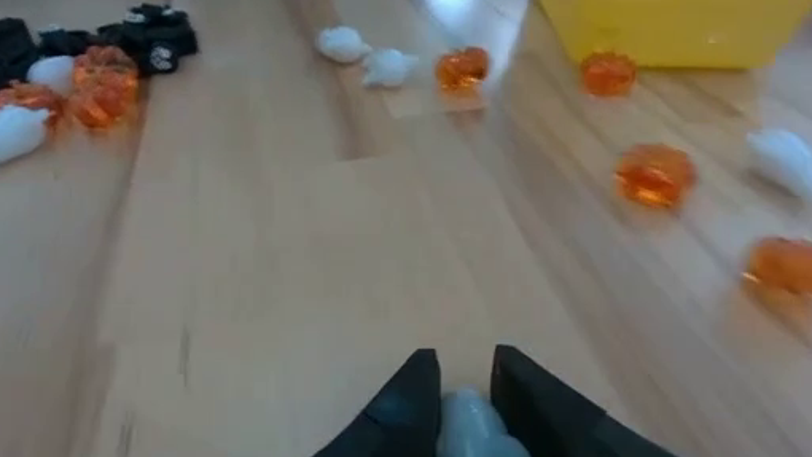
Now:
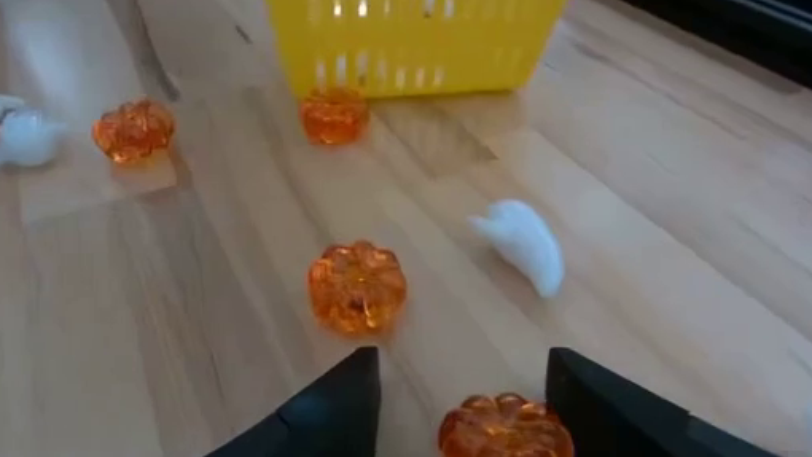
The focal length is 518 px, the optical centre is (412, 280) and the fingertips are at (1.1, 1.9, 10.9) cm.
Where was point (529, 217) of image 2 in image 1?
[793, 139]
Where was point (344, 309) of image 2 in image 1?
[646, 189]
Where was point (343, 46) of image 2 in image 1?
[623, 23]
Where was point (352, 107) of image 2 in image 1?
[626, 67]
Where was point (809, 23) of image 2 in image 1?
out of view
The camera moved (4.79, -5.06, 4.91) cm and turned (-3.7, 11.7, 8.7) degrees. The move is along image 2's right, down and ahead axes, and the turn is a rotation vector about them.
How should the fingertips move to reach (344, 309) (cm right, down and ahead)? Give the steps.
Match in image 1: (646, 189)
Lens distortion: small
Corrected for the turn = (646, 189) rotated by (3.7, -11.7, -8.7) degrees = (513, 136)
Shift in y = 136 - 309 = -173 px
Pixels from centre = 136 - 280 = -144 px
Depth = (focal length · move down - pixels from centre · move ahead) / shift = (518 · (-5.06) - (-144) · 4.91) / (-173) = (-2621.08 - (-707.04)) / (-173) = -1914.04 / (-173) = 11.1 cm
Right of the camera = (x - centre x) · depth / focal length = (344 - 412) · 11.1 / 518 = -1.5 cm
Down from the camera = (y - centre y) · depth / focal length = (309 - 280) · 11.1 / 518 = 0.6 cm
Offset = (right, down, depth) - fingertips = (-1.5, 0.6, 11.1) - (1.1, 1.9, 10.9) = (-2.6, -1.3, 0.2) cm
Between the fingers? maybe
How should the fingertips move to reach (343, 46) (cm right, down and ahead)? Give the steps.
Match in image 1: (623, 23)
Lens distortion: small
Corrected for the turn = (623, 23) rotated by (3.7, -11.7, -8.7) degrees = (471, -26)
Shift in x = 471 - 343 = 128 px
Pixels from centre = 471 - 412 = 59 px
Depth = (focal length · move right - pixels from centre · move ahead) / shift = (518 · 4.79 - 59 · 4.91) / 128 = (2481.22 - 289.69) / 128 = 2191.53 / 128 = 17.1 cm
Right of the camera = (x - centre x) · depth / focal length = (343 - 412) · 17.1 / 518 = -2.3 cm
Down from the camera = (y - centre y) · depth / focal length = (46 - 280) · 17.1 / 518 = -7.7 cm
Offset = (right, down, depth) - fingertips = (-2.3, -7.7, 17.1) - (1.1, 1.9, 10.9) = (-3.4, -9.6, 6.2) cm
Between the fingers? no
